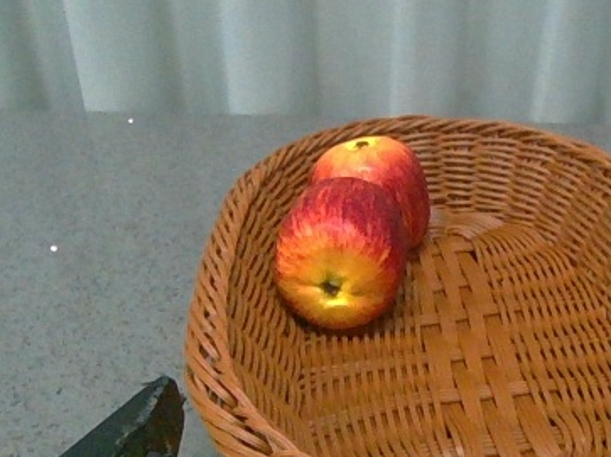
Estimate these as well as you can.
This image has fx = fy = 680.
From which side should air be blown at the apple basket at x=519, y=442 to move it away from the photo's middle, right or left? left
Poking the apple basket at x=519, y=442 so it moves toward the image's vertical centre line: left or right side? right
